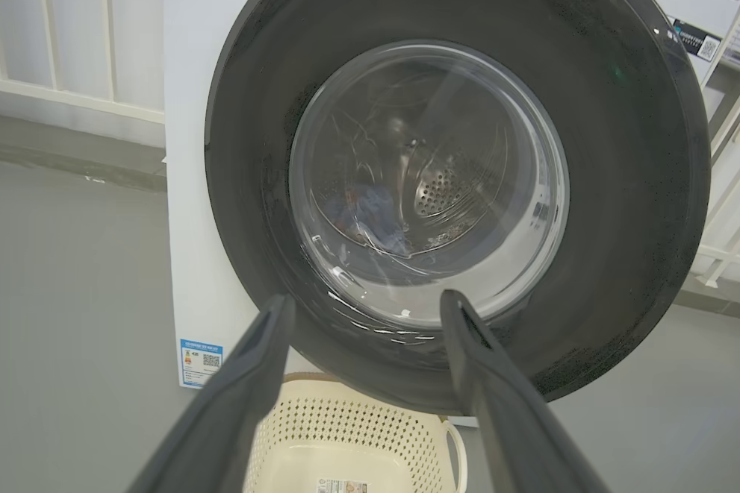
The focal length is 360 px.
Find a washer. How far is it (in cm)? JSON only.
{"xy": [437, 129], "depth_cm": 42.1}
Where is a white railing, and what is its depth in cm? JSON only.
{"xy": [726, 254], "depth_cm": 139.2}
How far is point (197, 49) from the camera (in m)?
0.35
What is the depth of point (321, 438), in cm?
57.5
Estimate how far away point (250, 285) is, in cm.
44.8
